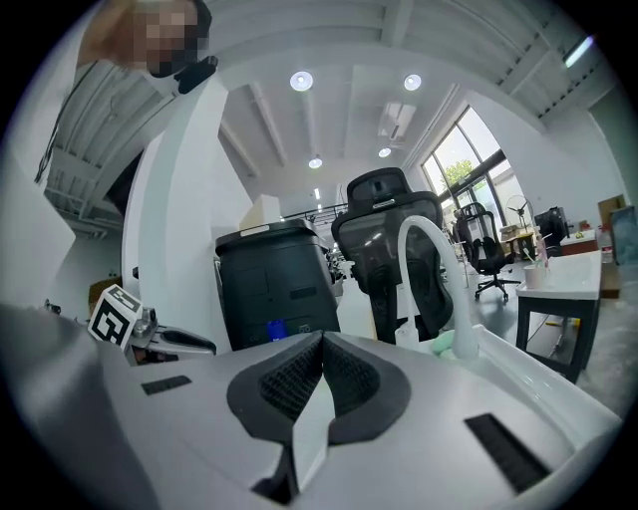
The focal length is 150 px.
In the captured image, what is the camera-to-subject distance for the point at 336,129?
469.9 cm

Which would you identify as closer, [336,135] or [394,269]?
[394,269]

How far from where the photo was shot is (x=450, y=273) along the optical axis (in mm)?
133

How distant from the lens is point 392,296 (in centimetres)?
64.2

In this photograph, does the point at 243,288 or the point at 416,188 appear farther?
the point at 416,188

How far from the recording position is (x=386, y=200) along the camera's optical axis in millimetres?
592

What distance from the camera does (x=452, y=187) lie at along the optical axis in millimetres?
4142

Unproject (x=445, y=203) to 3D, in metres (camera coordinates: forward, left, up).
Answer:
(4.703, -4.715, 2.032)

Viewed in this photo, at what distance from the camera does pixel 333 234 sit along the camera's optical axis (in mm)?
719

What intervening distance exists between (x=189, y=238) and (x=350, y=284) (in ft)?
1.975

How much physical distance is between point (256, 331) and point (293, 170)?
22.038 ft

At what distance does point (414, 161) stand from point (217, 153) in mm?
6902

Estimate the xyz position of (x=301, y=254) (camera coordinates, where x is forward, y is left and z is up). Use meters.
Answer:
(0.680, 0.096, 0.008)

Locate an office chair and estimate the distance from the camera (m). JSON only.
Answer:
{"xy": [384, 250], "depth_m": 0.675}

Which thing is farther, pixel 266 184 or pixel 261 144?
pixel 266 184

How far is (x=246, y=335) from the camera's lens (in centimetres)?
62.2

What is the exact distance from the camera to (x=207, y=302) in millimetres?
502

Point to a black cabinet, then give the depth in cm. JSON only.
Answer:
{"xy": [279, 289], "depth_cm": 64.0}

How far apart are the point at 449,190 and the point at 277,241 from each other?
254.97 inches
